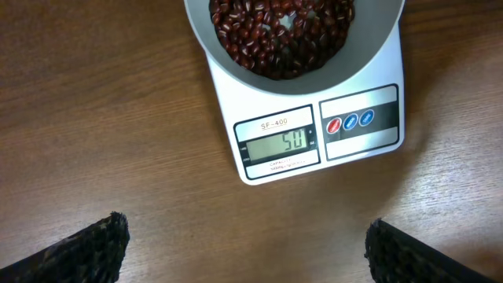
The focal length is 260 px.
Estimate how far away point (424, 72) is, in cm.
23.2
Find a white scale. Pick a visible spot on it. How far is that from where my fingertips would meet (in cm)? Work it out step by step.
Where the fingertips would meet: pixel (249, 232), depth ≈ 9.5 cm
White scale: pixel (297, 134), depth ≈ 22.0 cm
Ahead = object depth - fingertip depth = 22.0 - 9.5 = 12.5 cm
Right of the fingertips ≈ 4.0 cm
Down from the fingertips ≈ -4.0 cm
Distance = √(ahead² + right² + down²) = √(12.5² + 4.0² + (-4.0)²) = 13.7 cm
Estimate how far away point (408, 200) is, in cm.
26.2
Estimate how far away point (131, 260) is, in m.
0.263
